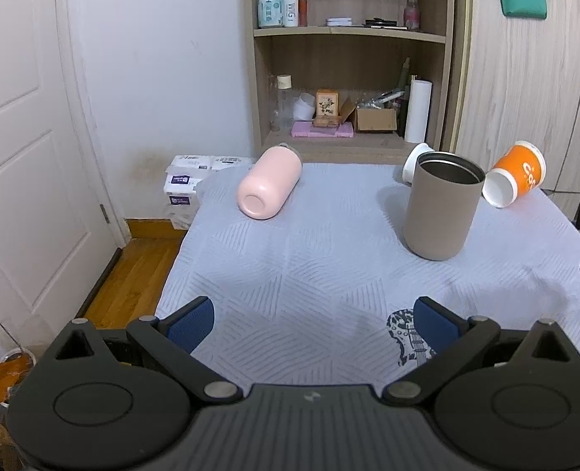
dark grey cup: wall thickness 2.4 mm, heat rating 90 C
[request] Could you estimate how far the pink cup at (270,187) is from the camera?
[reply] 36.4 cm
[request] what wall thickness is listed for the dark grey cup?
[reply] 2.4 mm
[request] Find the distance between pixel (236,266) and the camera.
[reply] 32.6 cm
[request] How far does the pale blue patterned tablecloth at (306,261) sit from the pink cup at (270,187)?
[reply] 10.0 cm
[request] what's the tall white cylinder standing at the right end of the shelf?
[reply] It looks like a roll of paper towels.
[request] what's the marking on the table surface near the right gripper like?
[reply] It's a patch of irregular black markings on a pale background.
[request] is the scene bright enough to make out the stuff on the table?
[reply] Yes, it's evenly and brightly lit, so the tabletop items show clearly.
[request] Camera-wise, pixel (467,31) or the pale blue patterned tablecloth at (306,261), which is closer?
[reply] The pale blue patterned tablecloth at (306,261)
